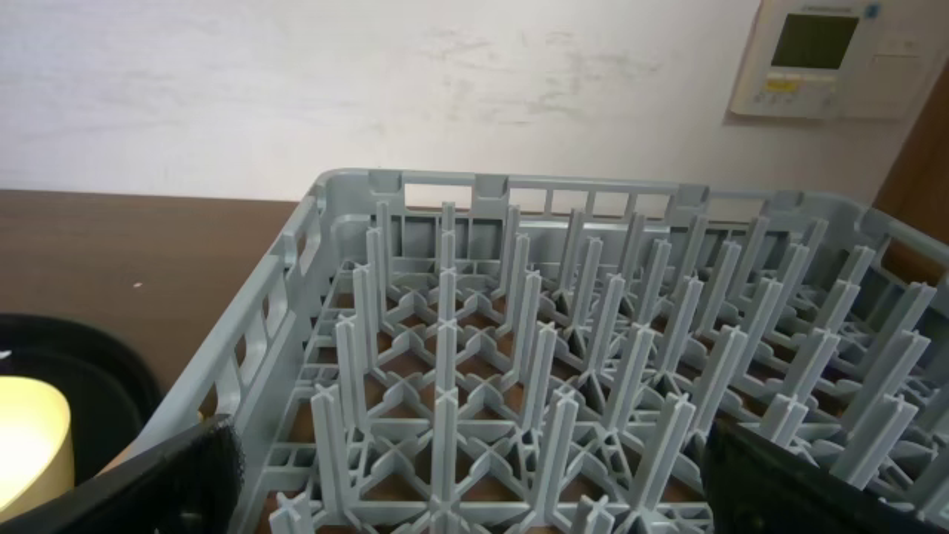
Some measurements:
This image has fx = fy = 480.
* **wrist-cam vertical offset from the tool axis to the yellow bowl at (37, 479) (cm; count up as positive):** -10.2
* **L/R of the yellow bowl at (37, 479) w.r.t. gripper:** left
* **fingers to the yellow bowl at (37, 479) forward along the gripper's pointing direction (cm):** 7.8
